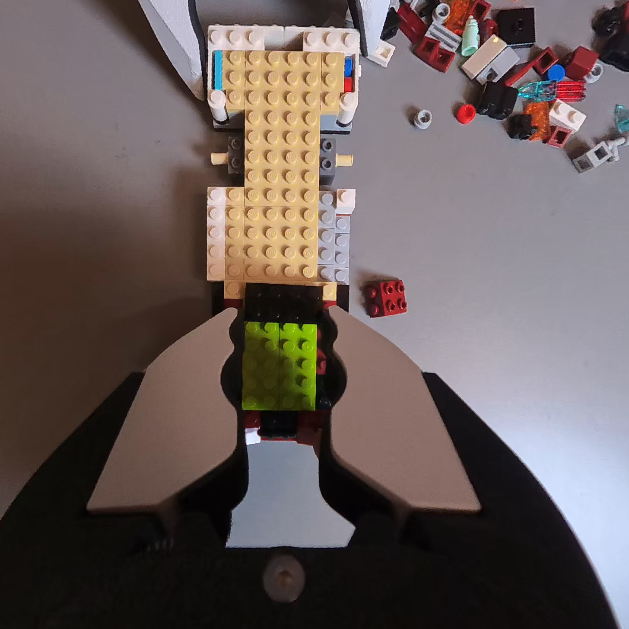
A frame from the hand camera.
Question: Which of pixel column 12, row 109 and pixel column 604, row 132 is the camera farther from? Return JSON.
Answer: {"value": "pixel column 604, row 132"}

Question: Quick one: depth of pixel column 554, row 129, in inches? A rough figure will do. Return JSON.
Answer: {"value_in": 7}

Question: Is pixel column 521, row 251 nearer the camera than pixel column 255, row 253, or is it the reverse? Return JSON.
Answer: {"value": "pixel column 255, row 253"}

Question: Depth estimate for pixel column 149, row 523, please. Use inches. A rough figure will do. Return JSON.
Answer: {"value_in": 2}

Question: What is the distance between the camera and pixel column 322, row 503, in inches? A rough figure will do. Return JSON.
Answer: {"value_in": 7}

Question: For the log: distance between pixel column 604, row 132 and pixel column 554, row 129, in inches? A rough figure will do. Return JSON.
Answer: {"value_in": 1}

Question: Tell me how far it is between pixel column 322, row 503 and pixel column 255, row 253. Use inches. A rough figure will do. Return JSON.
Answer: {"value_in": 5}

